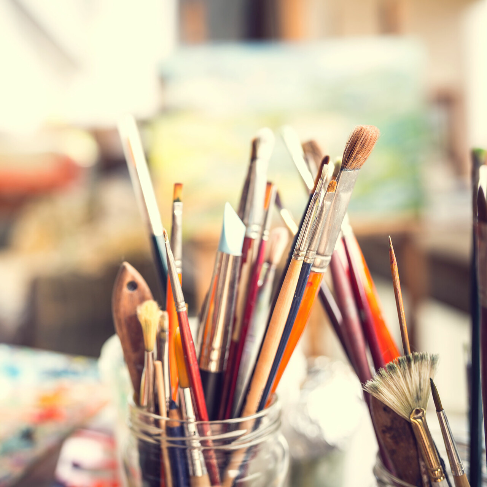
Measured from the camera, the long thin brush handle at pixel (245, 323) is 38 cm away.
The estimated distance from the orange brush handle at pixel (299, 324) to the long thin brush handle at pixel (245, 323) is 4 cm.
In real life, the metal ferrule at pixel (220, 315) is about 6 cm long.
